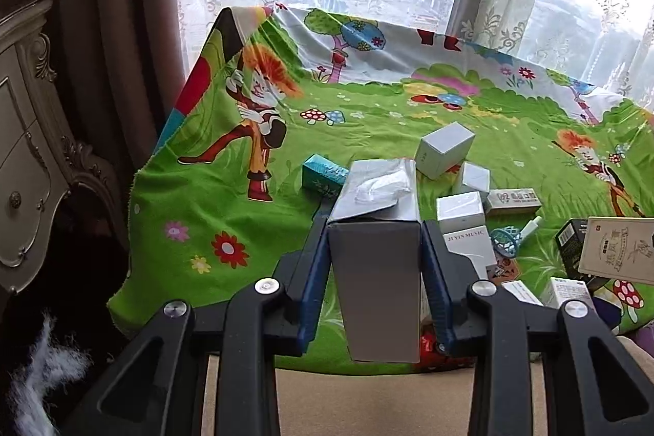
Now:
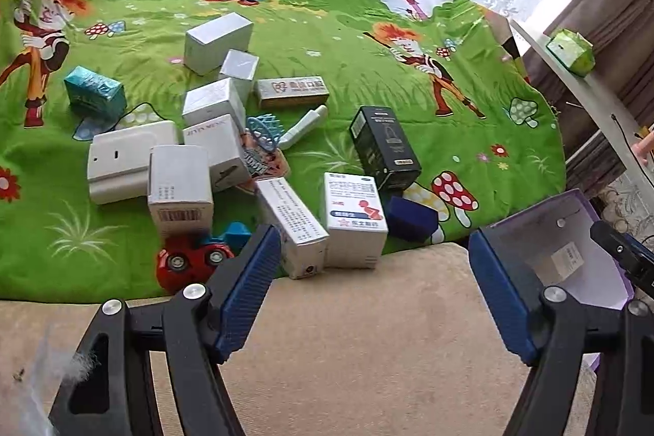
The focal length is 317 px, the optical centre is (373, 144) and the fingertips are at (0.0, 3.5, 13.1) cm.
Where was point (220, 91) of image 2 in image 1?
[474, 204]
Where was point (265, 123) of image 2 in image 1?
[511, 234]
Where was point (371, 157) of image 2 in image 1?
[576, 263]
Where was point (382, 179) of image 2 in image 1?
[585, 282]
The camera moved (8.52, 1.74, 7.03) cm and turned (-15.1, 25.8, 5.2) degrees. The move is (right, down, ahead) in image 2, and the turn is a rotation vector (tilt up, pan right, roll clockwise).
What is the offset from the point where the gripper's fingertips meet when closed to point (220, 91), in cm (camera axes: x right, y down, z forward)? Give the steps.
In image 1: (474, 204)
Lens distortion: too large to triangulate
Depth by eye ≈ 23.5 cm
Right of the camera ≈ -12.5 cm
Down from the camera ≈ -4.3 cm
From the fingertips = (right, down, depth) − fingertips = (-12.5, -4.3, 23.5) − (0.0, 3.5, 13.1) = (-12.5, -7.8, 10.4) cm
Between the fingers? no
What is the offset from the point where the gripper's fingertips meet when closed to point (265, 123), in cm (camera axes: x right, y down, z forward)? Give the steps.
In image 1: (511, 234)
Lens distortion: too large to triangulate
Depth by eye ≈ 23.8 cm
Right of the camera ≈ -8.5 cm
Down from the camera ≈ -1.6 cm
From the fingertips = (right, down, depth) − fingertips = (-8.5, -1.6, 23.8) − (0.0, 3.5, 13.1) = (-8.5, -5.1, 10.7) cm
Between the fingers? no
